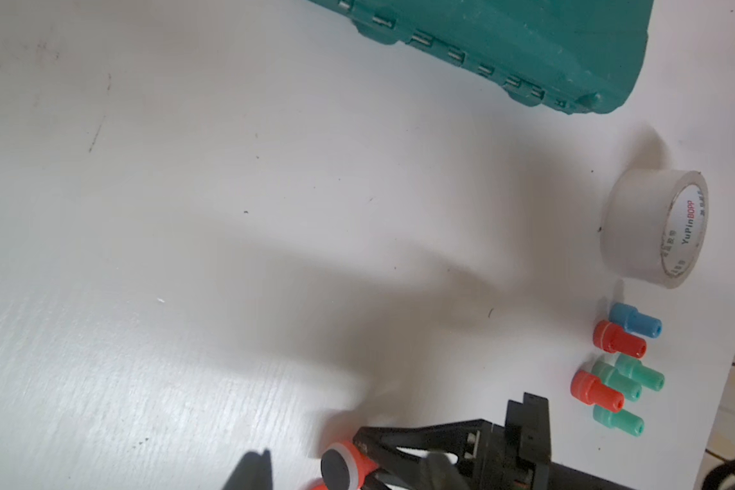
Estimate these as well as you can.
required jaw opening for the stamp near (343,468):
1.1 inches
